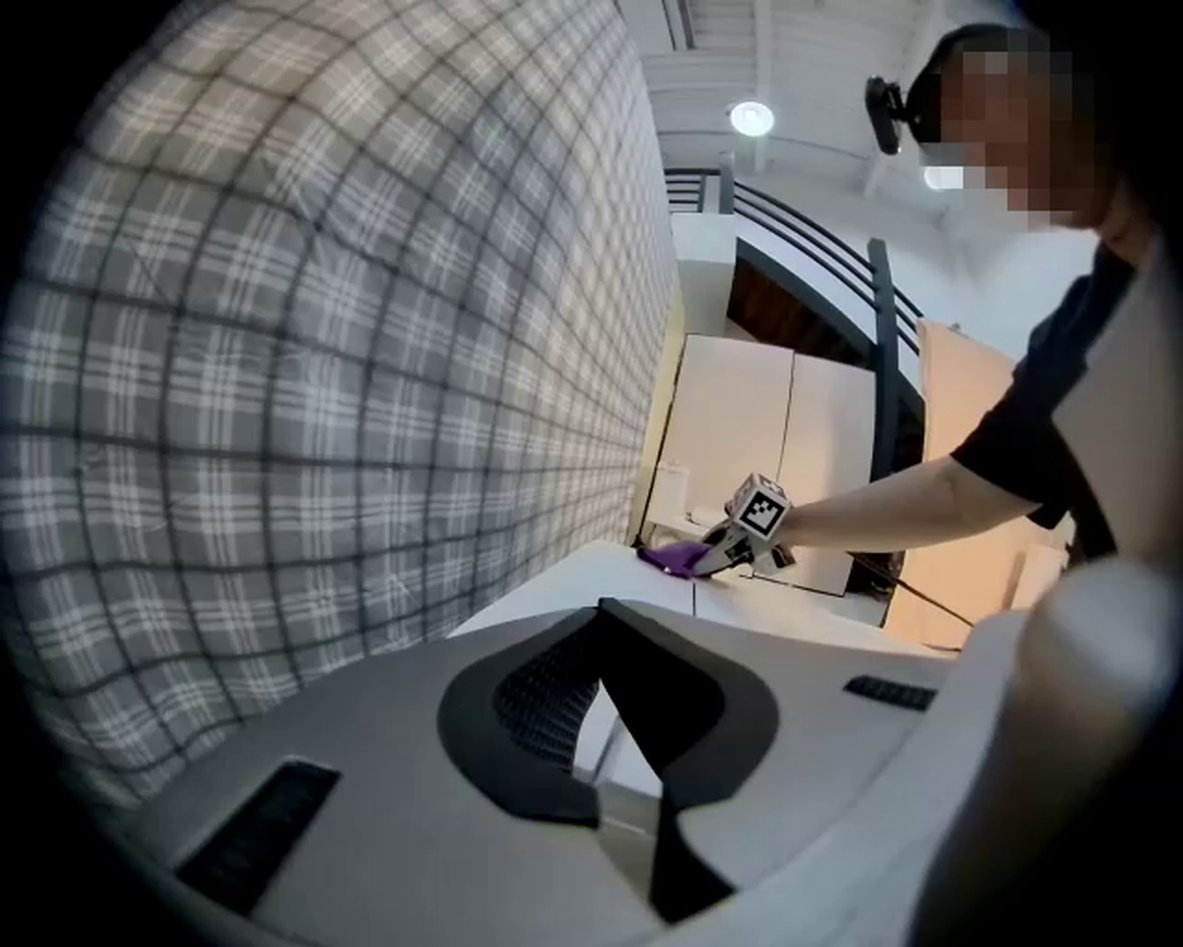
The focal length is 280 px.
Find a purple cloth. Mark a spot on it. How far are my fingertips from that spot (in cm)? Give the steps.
Where the fingertips would meet: at (614, 598), depth ~ 11.0 cm
Purple cloth: at (675, 557), depth ~ 44.9 cm
Ahead = object depth - fingertip depth = 44.9 - 11.0 = 33.9 cm
Right of the fingertips ~ 12.8 cm
Down from the fingertips ~ 9.4 cm
Distance = sqrt(ahead**2 + right**2 + down**2) = sqrt(33.9**2 + 12.8**2 + 9.4**2) = 37.4 cm
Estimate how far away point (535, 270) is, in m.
0.320
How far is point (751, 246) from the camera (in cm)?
210.3
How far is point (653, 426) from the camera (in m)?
1.565
